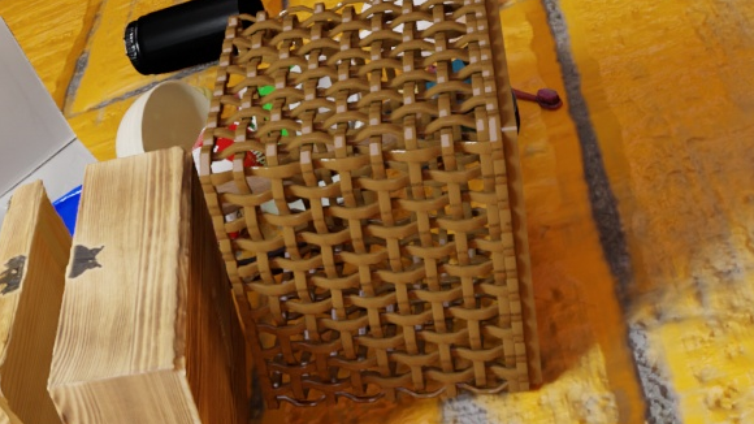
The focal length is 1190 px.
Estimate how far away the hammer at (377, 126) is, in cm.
111.8
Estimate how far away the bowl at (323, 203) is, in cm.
118.0
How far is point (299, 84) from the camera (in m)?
1.394
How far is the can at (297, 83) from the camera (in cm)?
126.2
